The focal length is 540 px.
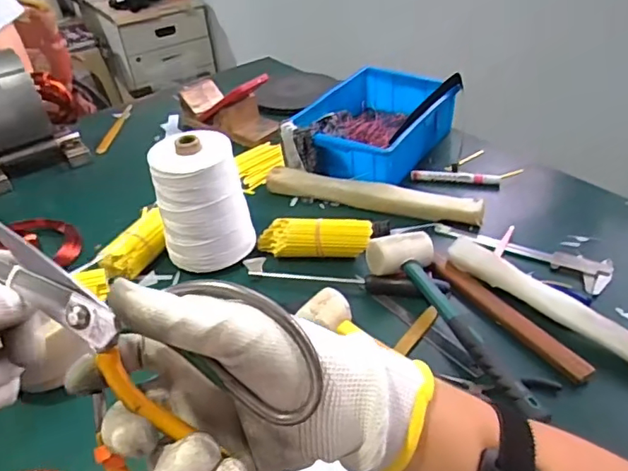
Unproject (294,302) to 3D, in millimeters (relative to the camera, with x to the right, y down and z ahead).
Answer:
(-24, 85, 682)

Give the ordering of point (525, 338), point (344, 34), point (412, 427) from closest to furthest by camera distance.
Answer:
point (412, 427), point (525, 338), point (344, 34)

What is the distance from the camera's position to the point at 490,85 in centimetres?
163.2

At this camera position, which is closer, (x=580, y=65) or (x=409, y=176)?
(x=409, y=176)

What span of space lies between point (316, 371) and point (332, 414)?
27mm

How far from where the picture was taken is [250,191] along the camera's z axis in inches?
35.61

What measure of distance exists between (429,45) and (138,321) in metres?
1.89

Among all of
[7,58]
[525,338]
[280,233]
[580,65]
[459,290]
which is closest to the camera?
[525,338]

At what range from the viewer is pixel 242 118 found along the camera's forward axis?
104.4 cm

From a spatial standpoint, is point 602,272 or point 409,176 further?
point 409,176

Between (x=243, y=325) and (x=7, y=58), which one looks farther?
(x=7, y=58)

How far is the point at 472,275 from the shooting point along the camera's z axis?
0.67 meters

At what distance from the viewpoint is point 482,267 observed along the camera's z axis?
649mm

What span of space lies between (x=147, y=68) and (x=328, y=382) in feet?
8.76

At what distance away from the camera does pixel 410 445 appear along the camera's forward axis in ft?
0.81

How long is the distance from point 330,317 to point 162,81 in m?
2.39

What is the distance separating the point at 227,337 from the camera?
224 millimetres

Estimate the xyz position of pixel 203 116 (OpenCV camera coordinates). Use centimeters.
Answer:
(-21.5, -23.1, 106.9)

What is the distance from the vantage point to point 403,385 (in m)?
0.25

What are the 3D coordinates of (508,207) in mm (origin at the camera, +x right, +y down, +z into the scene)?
(296, -42, 804)

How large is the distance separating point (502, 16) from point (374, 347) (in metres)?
1.56

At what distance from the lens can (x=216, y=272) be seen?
718 millimetres

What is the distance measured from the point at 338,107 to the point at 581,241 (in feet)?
1.61
